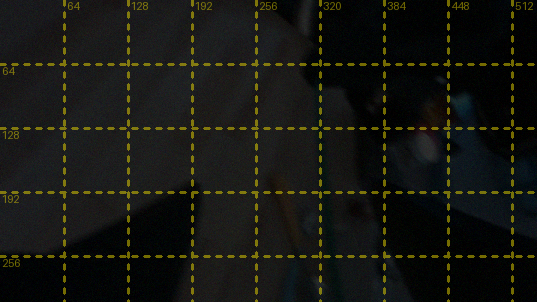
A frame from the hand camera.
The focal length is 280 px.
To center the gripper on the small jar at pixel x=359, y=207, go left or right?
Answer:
Right.
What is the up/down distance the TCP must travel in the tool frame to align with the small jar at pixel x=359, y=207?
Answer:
16.5 cm down.
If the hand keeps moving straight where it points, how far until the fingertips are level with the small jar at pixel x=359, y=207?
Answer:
25.1 cm.
